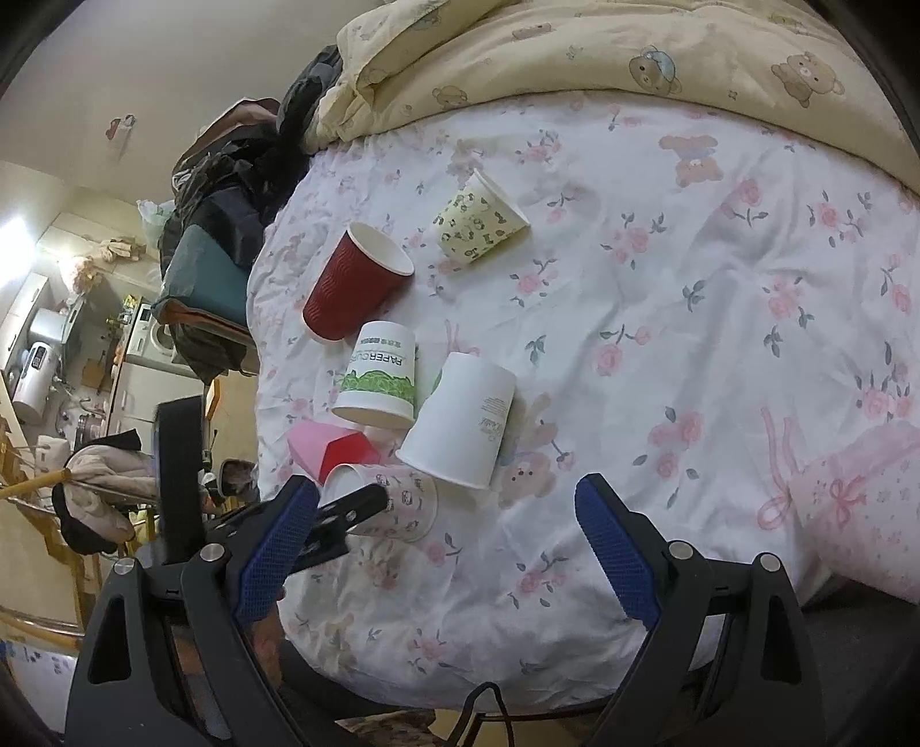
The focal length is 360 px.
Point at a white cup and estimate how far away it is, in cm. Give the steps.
Location: (455, 436)
Opposite edges: (438, 477), (490, 362)
Apparent size = √((490 - 438)² + (477 - 362)²) = 126 px
Physical size ≈ 8.1 cm
Distance = focal length × physical size / apparent size = 360 × 8.1 / 126 = 23.1 cm
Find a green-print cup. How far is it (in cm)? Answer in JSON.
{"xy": [480, 216], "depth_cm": 26.8}
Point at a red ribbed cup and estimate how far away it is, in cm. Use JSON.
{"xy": [365, 268], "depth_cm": 32.4}
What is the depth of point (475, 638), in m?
0.204
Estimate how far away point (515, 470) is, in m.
0.236
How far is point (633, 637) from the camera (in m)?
0.150
